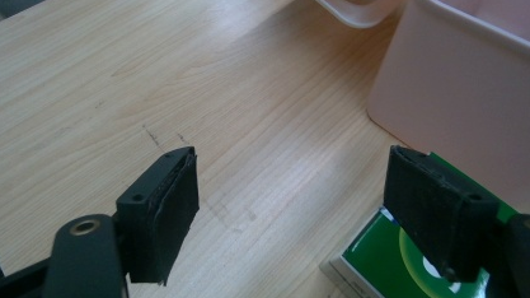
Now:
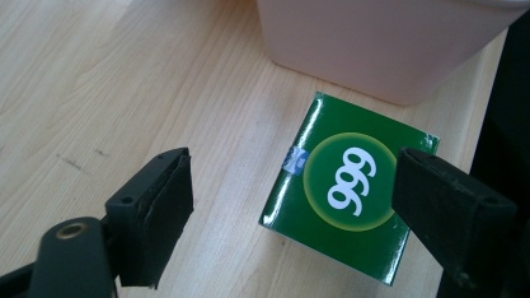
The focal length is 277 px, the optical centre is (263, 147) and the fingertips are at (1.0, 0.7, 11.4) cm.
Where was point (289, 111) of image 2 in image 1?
[370, 167]
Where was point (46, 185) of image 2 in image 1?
[123, 147]
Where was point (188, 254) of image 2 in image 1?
[227, 267]
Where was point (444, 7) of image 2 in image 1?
out of view
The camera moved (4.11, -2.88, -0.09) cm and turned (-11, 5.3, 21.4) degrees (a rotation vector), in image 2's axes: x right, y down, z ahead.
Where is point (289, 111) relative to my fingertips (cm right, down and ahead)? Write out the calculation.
In image 1: (370, 167)
Lens distortion: small
Without the rotation = (370, 167) rotated by (11, -5.3, -21.4) degrees = (334, 80)
Shift in x = 334 − 289 = 45 px
Pixels from centre = 334 − 263 = 71 px
Depth = (focal length × move right − pixels from centre × move ahead) ÷ shift = (277 × 4.11 − 71 × (-0.09)) ÷ 45 = (1138.47 − (-6.39)) ÷ 45 = 1144.86 ÷ 45 = 25.4 cm
Right of the camera = (x − centre x) × depth ÷ focal length = (289 − 263) × 25.4 ÷ 277 = 2.4 cm
Down from the camera = (y − centre y) × depth ÷ focal length = (111 − 147) × 25.4 ÷ 277 = -3.3 cm
From the fingertips = (right, down, depth) − fingertips = (2.4, -3.3, 25.4) − (1.0, 0.7, 11.4) = (1.4, -4.0, 14.0) cm
Would closing now pinch that exact spot? no
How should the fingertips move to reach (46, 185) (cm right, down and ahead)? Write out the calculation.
In image 1: (123, 147)
Lens distortion: small
Without the rotation = (123, 147) rotated by (11, -5.3, -21.4) degrees = (90, 152)
Shift in x = 90 − 46 = 44 px
Pixels from centre = 90 − 263 = -173 px
Depth = (focal length × move right − pixels from centre × move ahead) ÷ shift = (277 × 4.11 − (-173) × (-0.09)) ÷ 44 = (1138.47 − 15.57) ÷ 44 = 1122.9 ÷ 44 = 25.5 cm
Right of the camera ≈ -20.2 cm
Down from the camera ≈ 3.5 cm
From the fingertips = (right, down, depth) − fingertips = (-20.2, 3.5, 25.5) − (1.0, 0.7, 11.4) = (-21.2, 2.8, 14.1) cm
Would closing now pinch that exact spot? no
